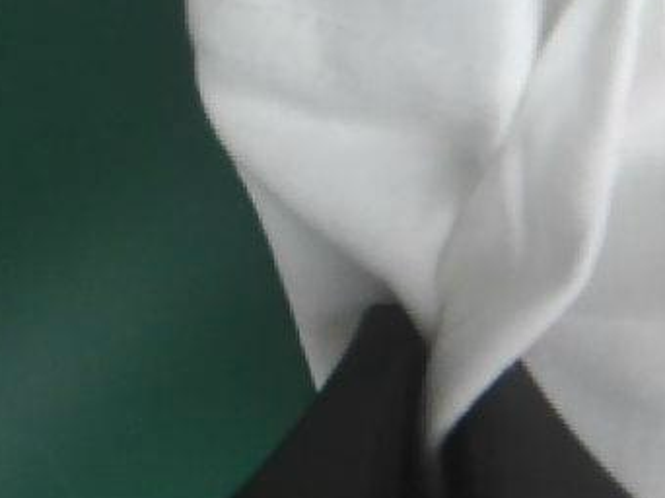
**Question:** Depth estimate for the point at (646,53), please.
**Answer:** Approximately 9.8 centimetres

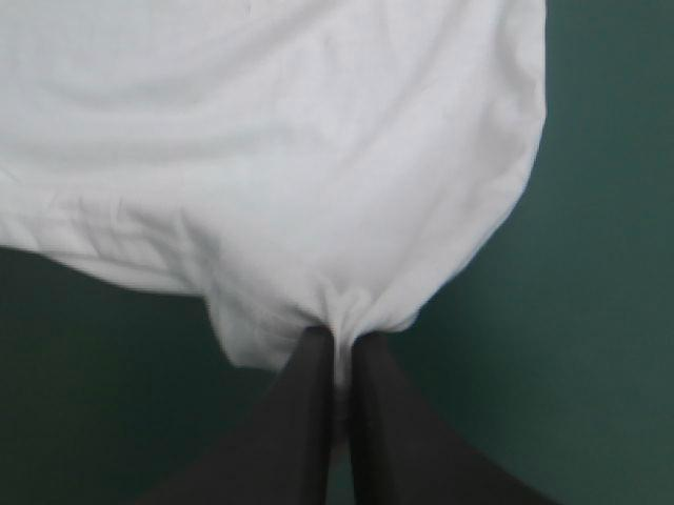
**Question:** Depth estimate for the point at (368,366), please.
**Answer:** Approximately 9.8 centimetres

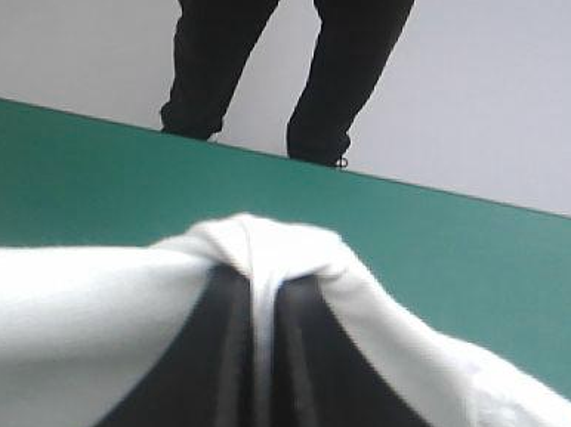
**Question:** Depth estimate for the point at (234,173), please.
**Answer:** Approximately 66.6 centimetres

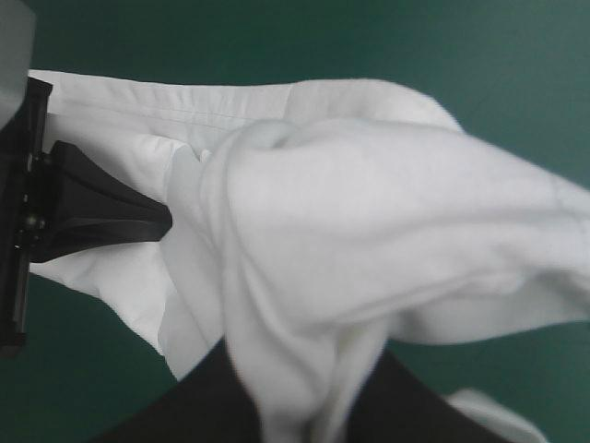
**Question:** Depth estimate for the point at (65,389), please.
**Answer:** Approximately 34.2 centimetres

